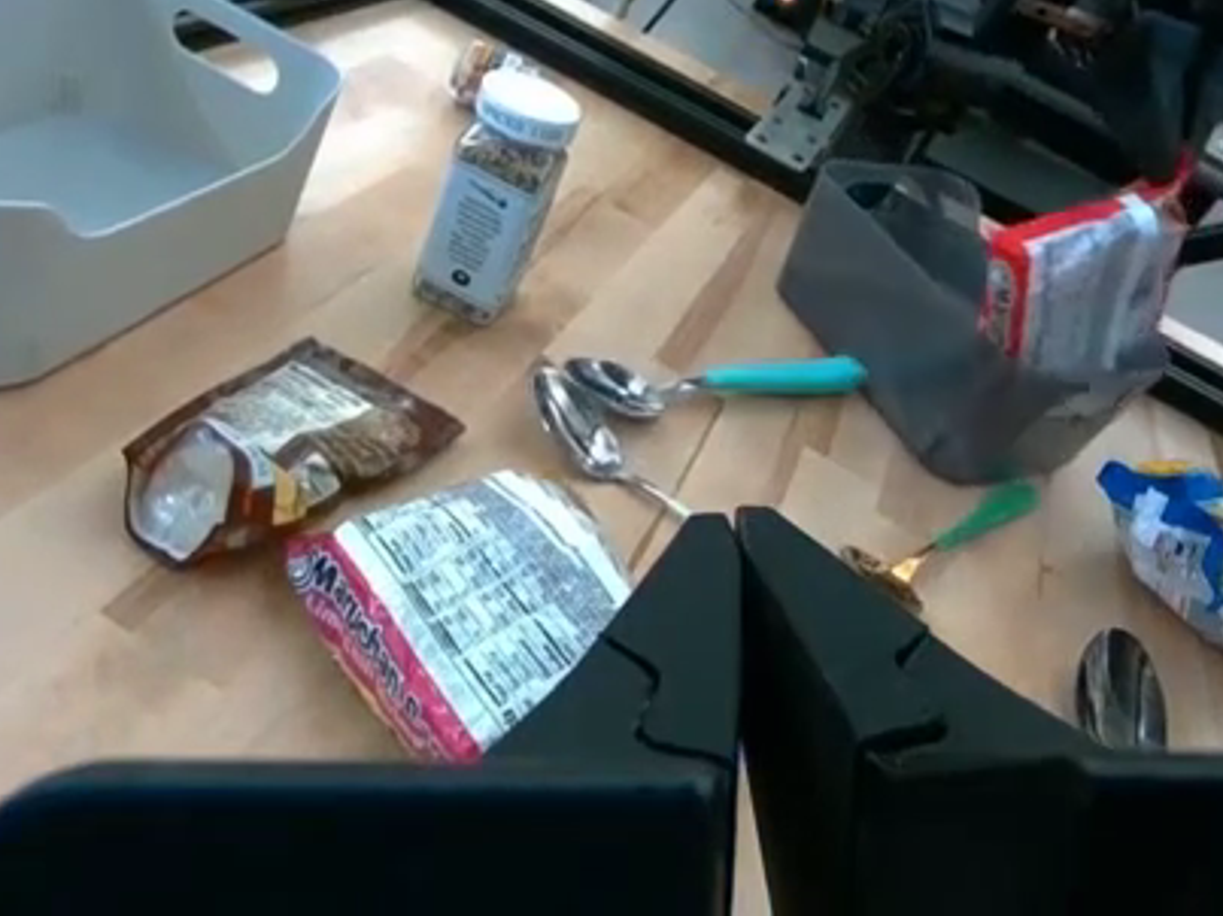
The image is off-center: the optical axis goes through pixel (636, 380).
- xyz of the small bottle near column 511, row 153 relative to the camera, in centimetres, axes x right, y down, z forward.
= [-5.3, -9.5, 41.1]
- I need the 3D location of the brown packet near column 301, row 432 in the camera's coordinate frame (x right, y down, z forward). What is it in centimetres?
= [-12.0, 1.9, 35.0]
